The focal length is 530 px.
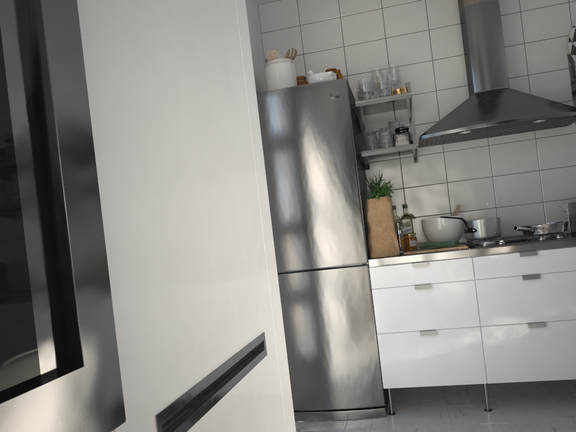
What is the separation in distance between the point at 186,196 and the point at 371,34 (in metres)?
3.03

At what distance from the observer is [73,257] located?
1.46 ft

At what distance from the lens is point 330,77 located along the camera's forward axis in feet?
9.70

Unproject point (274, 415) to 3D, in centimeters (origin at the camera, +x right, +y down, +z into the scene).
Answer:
(-3, 38, 101)

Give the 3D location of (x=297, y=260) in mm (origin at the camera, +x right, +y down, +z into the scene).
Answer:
(53, 237, 2853)

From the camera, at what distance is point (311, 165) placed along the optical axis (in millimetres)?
2842

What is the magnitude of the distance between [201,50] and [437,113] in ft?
9.01

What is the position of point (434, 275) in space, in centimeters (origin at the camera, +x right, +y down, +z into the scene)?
(75, 30, 272)

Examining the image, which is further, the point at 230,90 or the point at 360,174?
the point at 360,174

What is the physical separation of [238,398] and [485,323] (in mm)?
2143

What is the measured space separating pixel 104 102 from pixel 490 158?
3.10 meters

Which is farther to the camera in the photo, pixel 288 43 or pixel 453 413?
pixel 288 43

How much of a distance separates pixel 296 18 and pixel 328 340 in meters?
2.11

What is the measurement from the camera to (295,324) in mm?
2854

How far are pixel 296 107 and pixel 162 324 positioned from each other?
7.76 feet

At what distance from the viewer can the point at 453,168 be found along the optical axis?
3335 millimetres

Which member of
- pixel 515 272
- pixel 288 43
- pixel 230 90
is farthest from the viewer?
pixel 288 43

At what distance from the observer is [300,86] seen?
2.86 meters

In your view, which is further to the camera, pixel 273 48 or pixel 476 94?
pixel 273 48

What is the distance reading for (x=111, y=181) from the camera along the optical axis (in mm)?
546

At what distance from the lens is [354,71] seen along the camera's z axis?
11.4 ft

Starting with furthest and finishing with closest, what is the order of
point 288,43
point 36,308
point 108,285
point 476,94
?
point 288,43 > point 476,94 > point 108,285 > point 36,308

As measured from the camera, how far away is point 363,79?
307 cm
